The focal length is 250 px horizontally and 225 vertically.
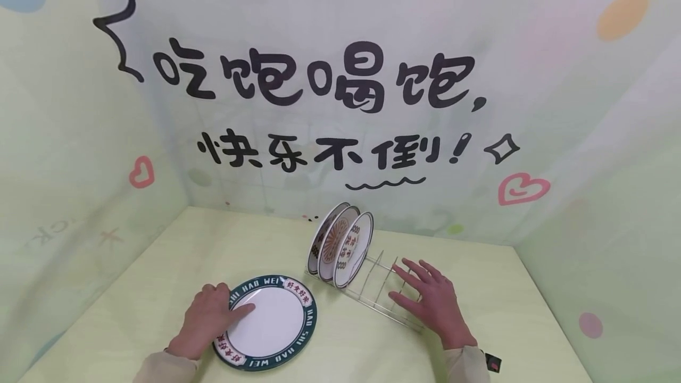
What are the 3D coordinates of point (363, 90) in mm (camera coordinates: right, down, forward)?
(27, -210, 487)

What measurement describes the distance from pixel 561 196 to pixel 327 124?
1.905 ft

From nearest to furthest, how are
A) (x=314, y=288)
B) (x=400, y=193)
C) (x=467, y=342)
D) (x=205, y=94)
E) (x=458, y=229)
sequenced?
(x=467, y=342), (x=205, y=94), (x=314, y=288), (x=400, y=193), (x=458, y=229)

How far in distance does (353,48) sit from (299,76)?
0.367ft

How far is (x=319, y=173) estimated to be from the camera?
2.088ft

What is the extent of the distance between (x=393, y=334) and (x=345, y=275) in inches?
6.40

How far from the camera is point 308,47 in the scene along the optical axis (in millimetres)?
443

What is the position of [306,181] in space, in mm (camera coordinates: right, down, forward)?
(-113, -22, 662)

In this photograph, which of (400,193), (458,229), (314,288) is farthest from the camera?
(458,229)

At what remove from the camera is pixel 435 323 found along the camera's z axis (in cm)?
46.2

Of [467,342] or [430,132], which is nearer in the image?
[467,342]

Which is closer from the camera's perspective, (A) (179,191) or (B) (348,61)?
(B) (348,61)

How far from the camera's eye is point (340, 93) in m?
0.495

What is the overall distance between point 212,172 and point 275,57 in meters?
0.379

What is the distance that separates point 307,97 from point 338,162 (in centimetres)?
17.7

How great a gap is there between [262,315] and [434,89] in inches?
24.69

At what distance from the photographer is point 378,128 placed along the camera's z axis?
1.782ft

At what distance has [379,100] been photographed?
0.496 metres

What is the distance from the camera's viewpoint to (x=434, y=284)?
1.669 ft

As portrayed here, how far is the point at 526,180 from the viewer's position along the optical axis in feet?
2.043

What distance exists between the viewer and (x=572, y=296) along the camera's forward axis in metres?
0.574

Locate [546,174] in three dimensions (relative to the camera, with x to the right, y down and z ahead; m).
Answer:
(0.468, -0.039, 0.604)

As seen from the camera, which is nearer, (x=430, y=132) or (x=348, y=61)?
(x=348, y=61)
